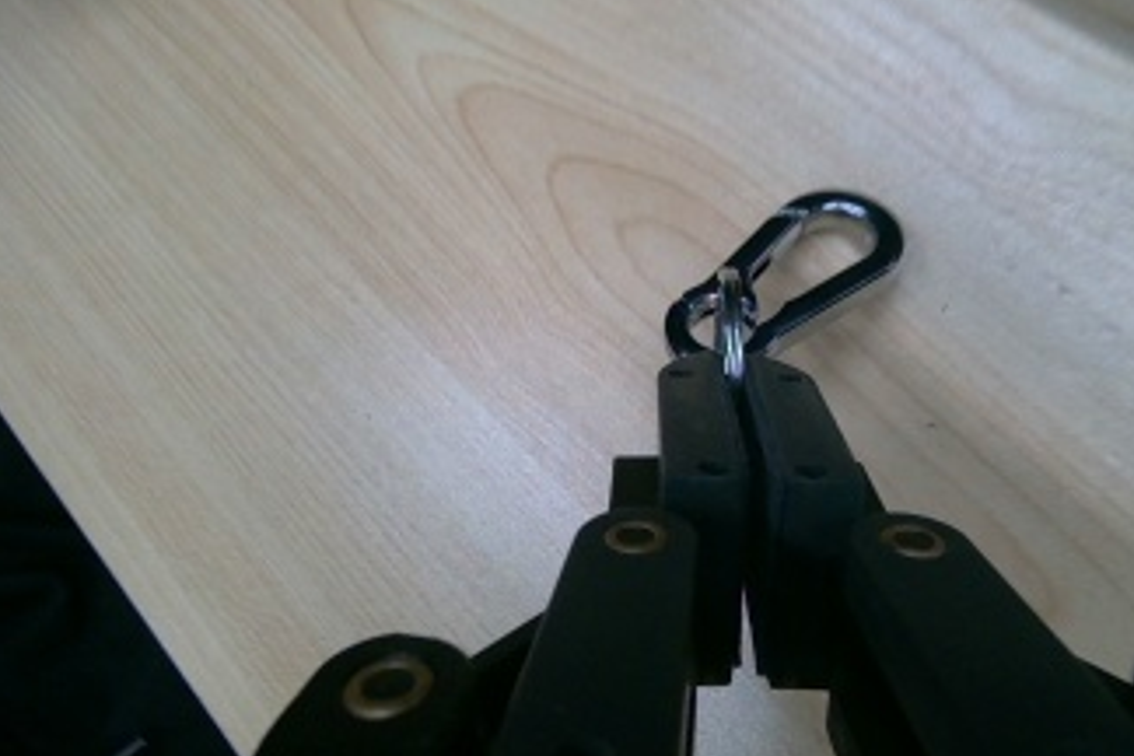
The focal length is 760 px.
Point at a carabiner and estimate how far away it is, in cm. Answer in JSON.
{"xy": [824, 208], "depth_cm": 14.0}
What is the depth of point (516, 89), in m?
0.163
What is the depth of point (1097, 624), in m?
0.120
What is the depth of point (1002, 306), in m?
0.131
